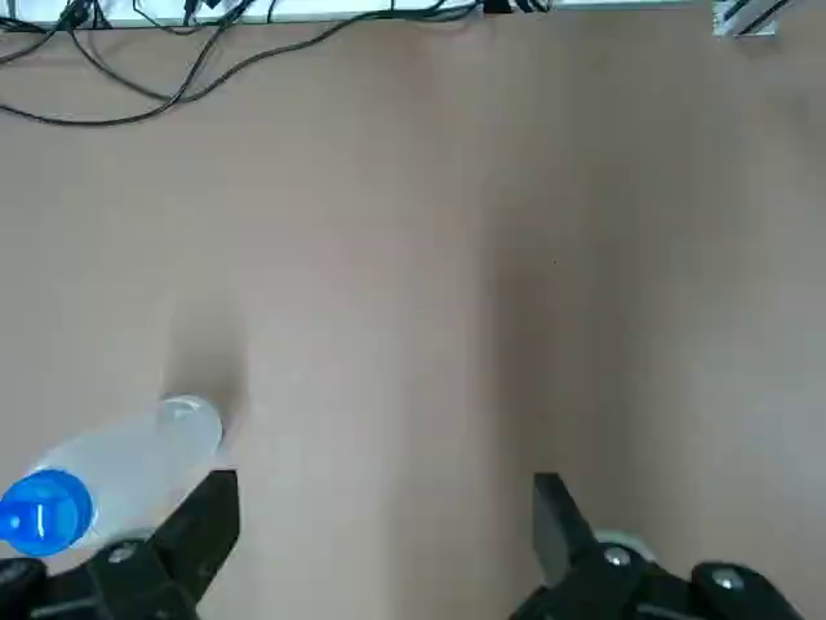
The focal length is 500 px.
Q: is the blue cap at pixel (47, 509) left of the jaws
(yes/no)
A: Yes.
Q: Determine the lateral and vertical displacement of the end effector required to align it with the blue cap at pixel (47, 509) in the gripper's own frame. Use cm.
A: 27 cm left, then 12 cm down.
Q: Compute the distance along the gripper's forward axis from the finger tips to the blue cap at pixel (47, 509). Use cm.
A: 20 cm.
